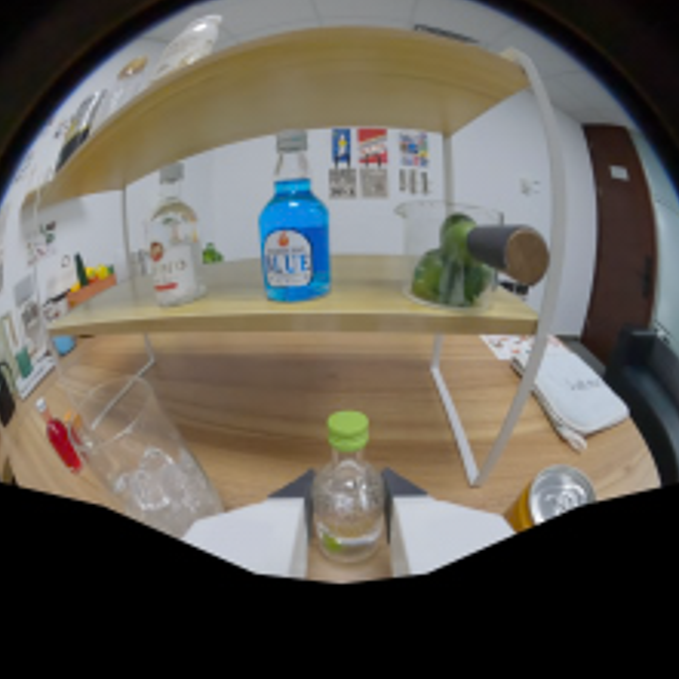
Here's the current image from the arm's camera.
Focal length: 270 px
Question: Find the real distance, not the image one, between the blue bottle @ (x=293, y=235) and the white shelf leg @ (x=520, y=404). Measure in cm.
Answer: That's roughly 17.0 cm.

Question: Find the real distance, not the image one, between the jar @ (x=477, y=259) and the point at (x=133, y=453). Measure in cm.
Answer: That's roughly 16.9 cm.

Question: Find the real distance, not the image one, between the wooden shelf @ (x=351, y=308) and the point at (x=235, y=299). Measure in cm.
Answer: That's roughly 7.4 cm.

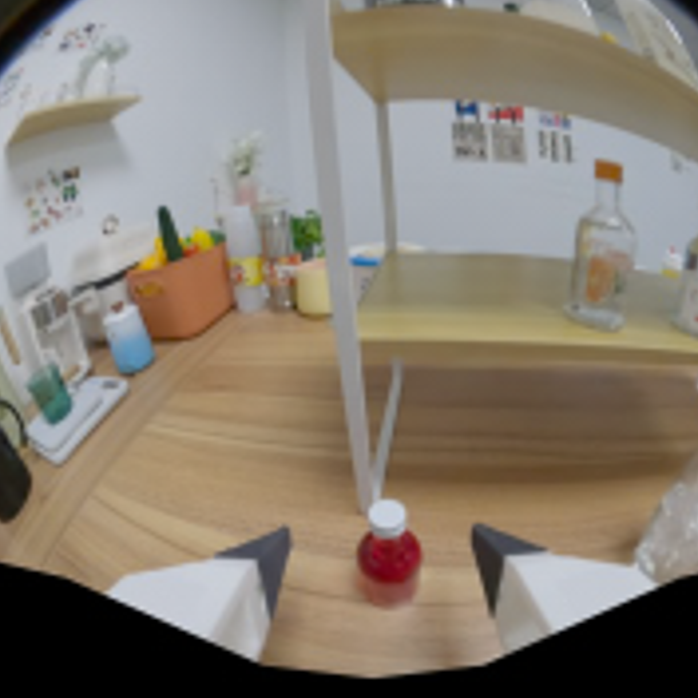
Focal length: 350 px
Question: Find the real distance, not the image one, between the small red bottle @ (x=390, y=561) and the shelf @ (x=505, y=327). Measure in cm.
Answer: That's roughly 13.9 cm.

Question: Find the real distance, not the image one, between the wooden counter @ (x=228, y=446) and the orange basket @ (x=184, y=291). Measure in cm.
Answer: That's roughly 33.8 cm.

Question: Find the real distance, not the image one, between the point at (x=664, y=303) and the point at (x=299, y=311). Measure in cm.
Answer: That's roughly 58.4 cm.

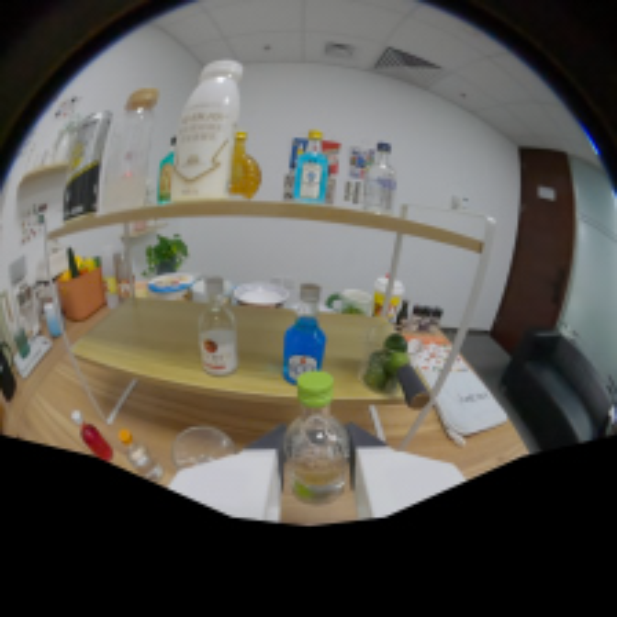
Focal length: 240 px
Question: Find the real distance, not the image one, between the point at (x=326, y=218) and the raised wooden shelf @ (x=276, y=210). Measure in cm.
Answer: That's roughly 3.3 cm.

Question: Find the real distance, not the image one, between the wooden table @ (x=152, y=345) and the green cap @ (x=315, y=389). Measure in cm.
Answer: That's roughly 25.7 cm.

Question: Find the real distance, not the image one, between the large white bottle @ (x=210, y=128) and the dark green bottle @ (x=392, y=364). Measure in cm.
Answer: That's roughly 26.1 cm.

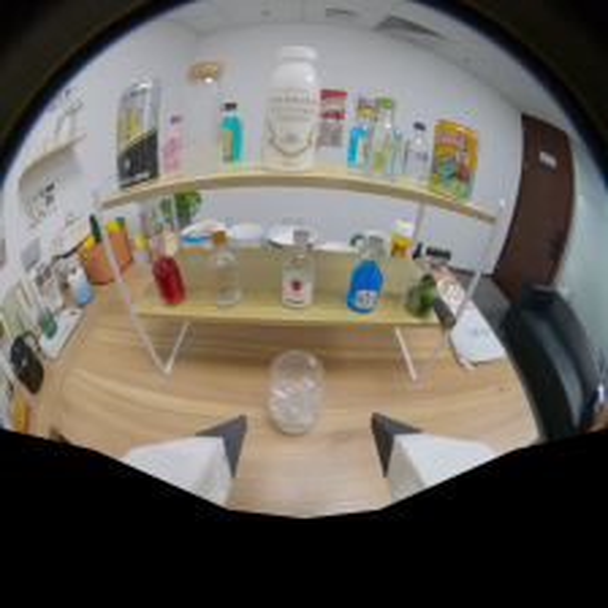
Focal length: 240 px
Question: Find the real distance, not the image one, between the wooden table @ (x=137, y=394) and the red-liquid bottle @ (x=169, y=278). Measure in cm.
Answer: That's roughly 25.1 cm.

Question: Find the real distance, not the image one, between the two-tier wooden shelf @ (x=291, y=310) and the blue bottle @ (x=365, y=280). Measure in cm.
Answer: That's roughly 9.9 cm.

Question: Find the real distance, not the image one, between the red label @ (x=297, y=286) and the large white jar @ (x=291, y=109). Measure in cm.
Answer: That's roughly 19.5 cm.

